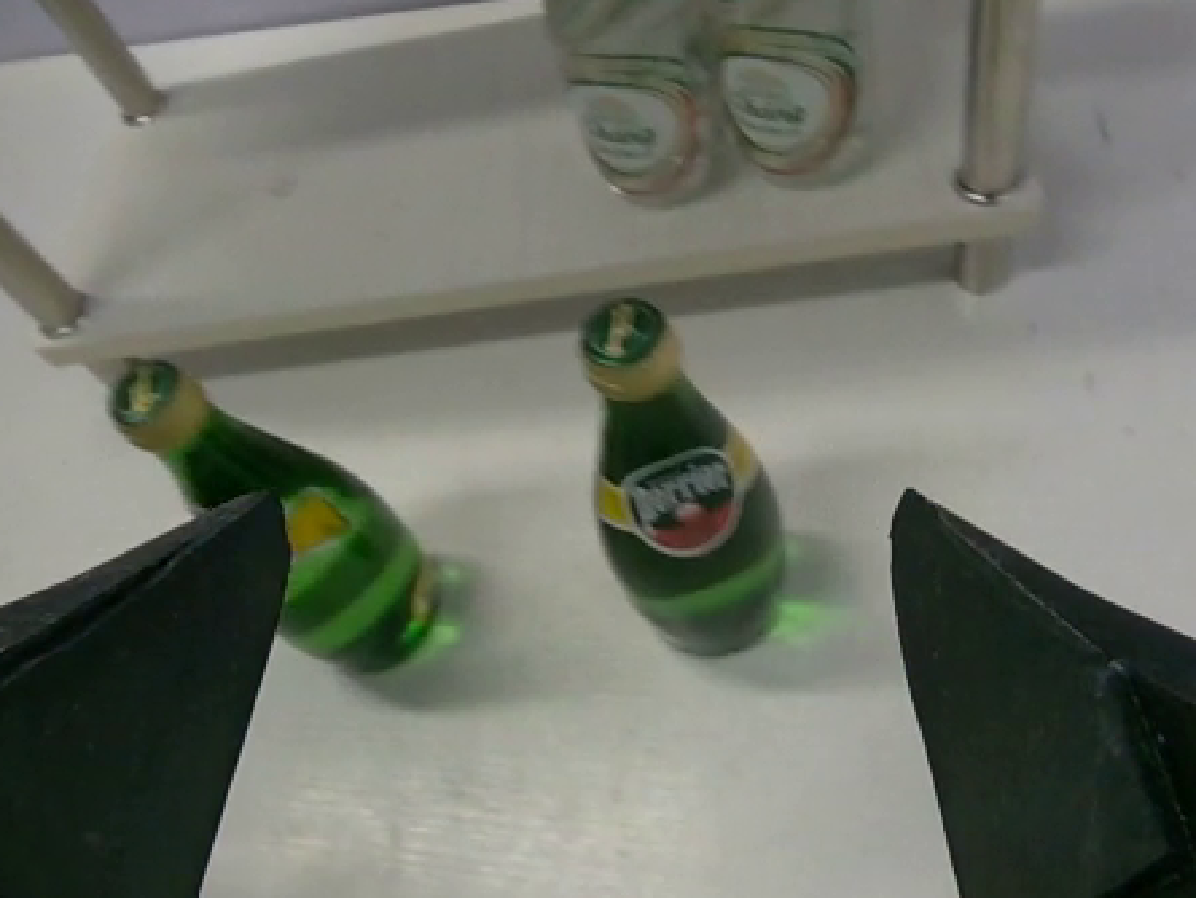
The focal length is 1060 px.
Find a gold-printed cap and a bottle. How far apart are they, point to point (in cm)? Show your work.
Gold-printed cap: pixel (159, 407), depth: about 32.8 cm
Bottle: pixel (686, 506), depth: about 34.3 cm
Difference across the image: about 16.8 cm
Depth difference = 34.3 - 32.8 = 1.5 cm
Distance = sqrt(difference across the image^2 + depth difference^2) = sqrt(16.8^2 + 1.5^2) = 16.9 cm
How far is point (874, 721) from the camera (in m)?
0.408
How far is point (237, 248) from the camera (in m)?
0.545
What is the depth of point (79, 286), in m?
0.555
